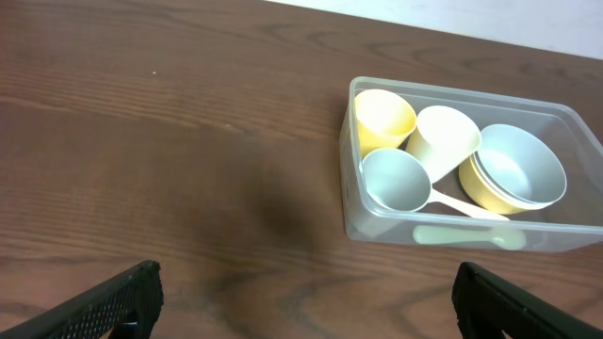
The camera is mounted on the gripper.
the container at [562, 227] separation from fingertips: 12.9 in
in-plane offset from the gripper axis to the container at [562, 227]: right by 10.0 in, down by 4.3 in
